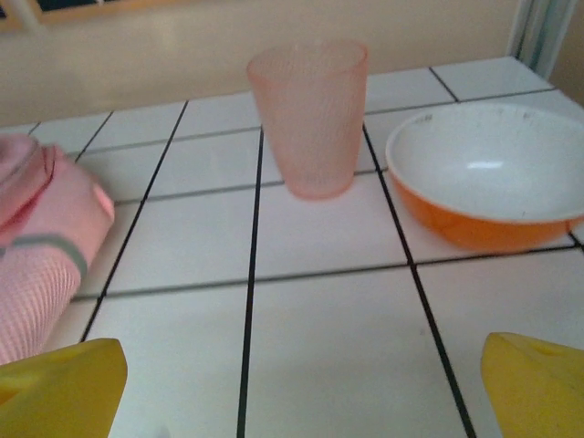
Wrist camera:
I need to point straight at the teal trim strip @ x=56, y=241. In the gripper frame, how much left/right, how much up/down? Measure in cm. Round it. The sideways and vertical offset from the gripper's axis to the teal trim strip @ x=56, y=241 is 14 cm left and 3 cm down.
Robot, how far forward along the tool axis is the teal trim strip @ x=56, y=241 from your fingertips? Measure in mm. Roughly 119 mm ahead of the tips.
